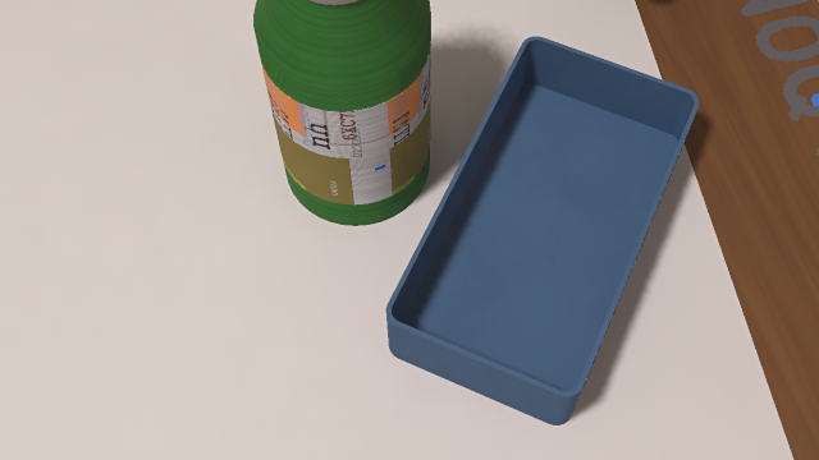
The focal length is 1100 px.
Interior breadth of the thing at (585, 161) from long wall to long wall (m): 0.059
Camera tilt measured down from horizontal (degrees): 62
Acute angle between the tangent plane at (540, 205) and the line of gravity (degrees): 90
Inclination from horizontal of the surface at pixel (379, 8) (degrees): 62
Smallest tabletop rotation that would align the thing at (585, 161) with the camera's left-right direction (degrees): 65
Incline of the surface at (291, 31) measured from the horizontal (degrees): 62
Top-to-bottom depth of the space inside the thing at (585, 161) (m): 0.026
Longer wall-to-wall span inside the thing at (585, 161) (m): 0.113
